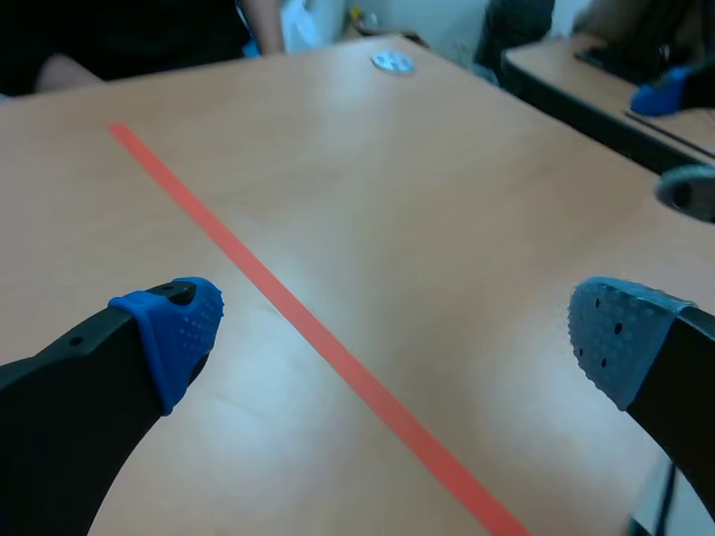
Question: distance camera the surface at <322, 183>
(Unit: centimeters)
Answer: roughly 48.0 cm

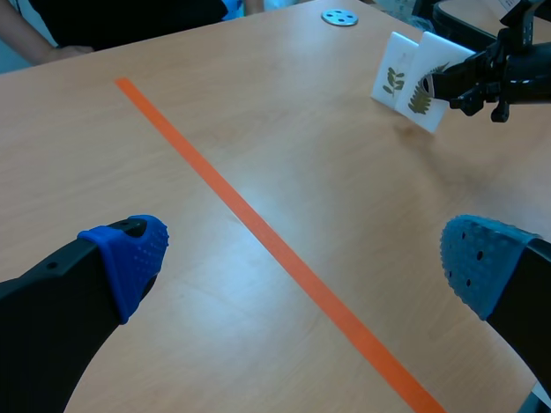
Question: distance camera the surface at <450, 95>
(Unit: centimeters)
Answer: roughly 41.0 cm

